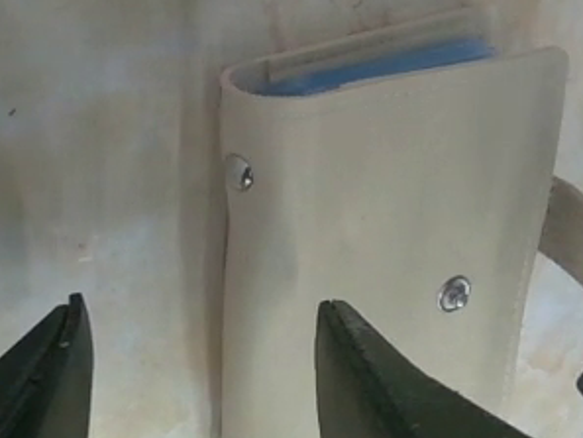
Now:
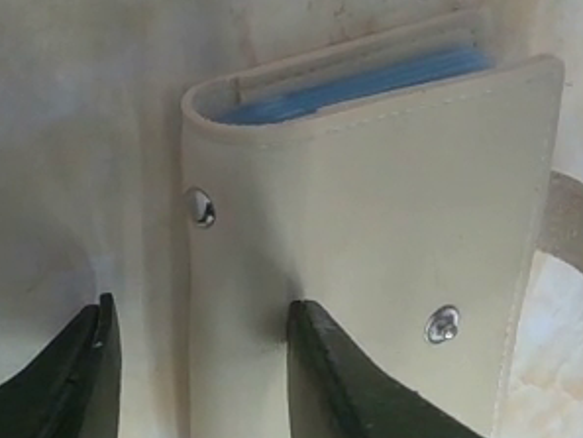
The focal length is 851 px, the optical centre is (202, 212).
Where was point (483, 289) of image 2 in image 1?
[493, 263]
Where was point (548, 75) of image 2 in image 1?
[555, 64]
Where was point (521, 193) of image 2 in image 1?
[523, 172]
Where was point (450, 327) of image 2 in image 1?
[461, 296]
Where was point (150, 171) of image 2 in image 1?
[188, 142]
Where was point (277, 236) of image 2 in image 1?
[302, 200]
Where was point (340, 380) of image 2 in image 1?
on the gripper
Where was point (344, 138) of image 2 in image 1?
[361, 112]
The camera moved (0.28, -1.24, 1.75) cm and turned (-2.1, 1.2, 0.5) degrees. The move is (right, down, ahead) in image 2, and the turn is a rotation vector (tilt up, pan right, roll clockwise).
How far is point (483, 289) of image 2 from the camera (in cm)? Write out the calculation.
Match in image 1: (493, 263)
Lens distortion: small
Without the rotation = (493, 263) rotated by (2.1, -1.2, -0.5) degrees = (473, 229)
Parallax in y = 229 - 289 = -60 px
Pixels from centre = 229 - 212 = 17 px
Depth = (focal length * move down - pixels from centre * move ahead) / parallax = (851 * (-1.24) - 17 * 1.75) / (-60) = (-1055.24 - 29.75) / (-60) = -1084.99 / (-60) = 18.1 cm
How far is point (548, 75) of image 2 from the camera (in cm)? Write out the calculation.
Match in image 1: (555, 64)
Lens distortion: small
Without the rotation = (555, 64) rotated by (2.1, -1.2, -0.5) degrees = (535, 30)
Parallax in y = 30 - 75 = -45 px
Pixels from centre = 30 - 212 = -182 px
Depth = (focal length * move down - pixels from centre * move ahead) / parallax = (851 * (-1.24) - (-182) * 1.75) / (-45) = (-1055.24 - (-318.5)) / (-45) = -736.74 / (-45) = 16.4 cm
